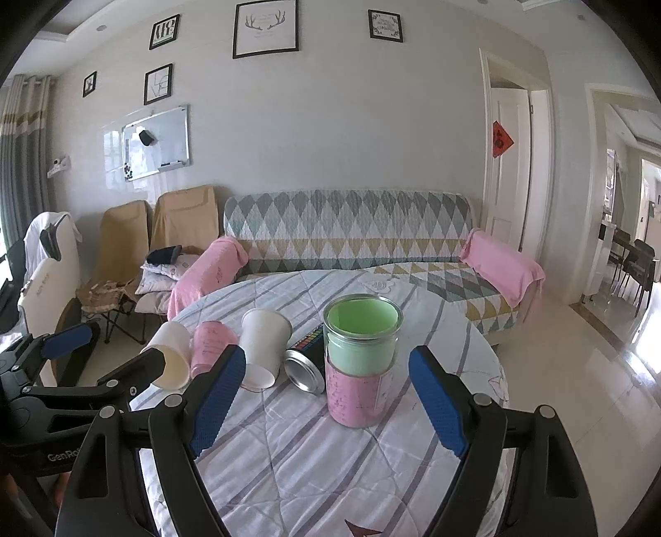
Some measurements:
Work out how far the spot at (127, 184) is from the striped quilted cover at (314, 454). Answer in a sentence.
Answer:
It comes to 2.06m.
quick q: the striped quilted cover at (314, 454) farther from cam than the spot at (274, 376)?
Answer:
nope
Estimate the distance that separates the spot at (129, 283) and the spot at (123, 344). Tell me briefly.
Answer:
0.54m or so.
I'm wondering how far the spot at (274, 376) is from the spot at (282, 457). Answer in a sentence.
Answer:
The distance is about 0.10m.
is the spot at (282, 457) nearer to camera compared to the spot at (260, 246)
Answer:
yep
Is the spot at (127, 184) in excess of 3m from the lens?
Answer:
nope
